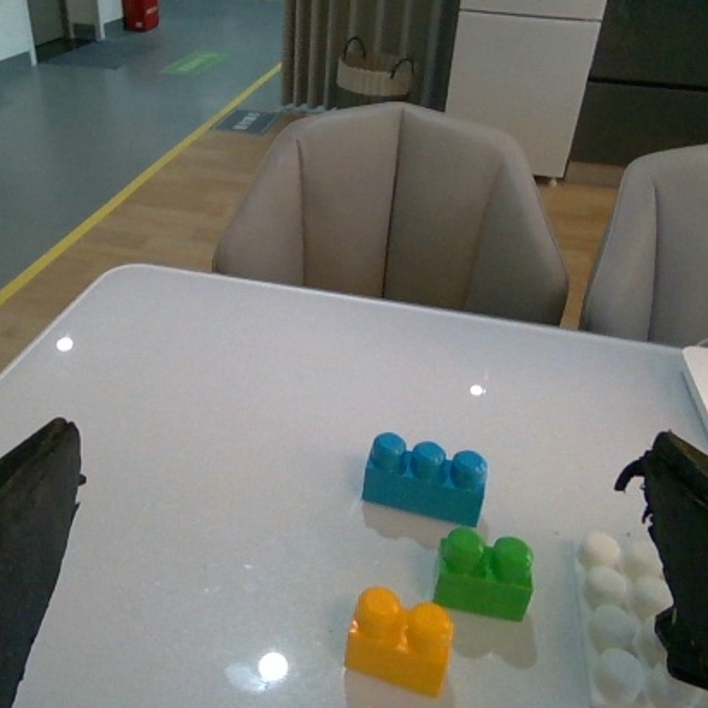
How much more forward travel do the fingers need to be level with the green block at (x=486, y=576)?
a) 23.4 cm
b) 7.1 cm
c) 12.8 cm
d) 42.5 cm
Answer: a
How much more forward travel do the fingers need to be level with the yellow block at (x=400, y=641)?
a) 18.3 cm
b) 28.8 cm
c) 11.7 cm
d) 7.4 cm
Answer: a
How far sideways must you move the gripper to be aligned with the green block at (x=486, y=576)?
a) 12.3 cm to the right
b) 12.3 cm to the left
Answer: a
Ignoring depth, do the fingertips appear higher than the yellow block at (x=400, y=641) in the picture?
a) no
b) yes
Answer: b
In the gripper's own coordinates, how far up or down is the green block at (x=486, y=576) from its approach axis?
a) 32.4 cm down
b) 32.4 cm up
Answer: a
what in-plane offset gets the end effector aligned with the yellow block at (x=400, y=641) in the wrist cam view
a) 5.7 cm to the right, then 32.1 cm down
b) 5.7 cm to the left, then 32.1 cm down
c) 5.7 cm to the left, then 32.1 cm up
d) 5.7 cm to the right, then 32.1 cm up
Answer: a
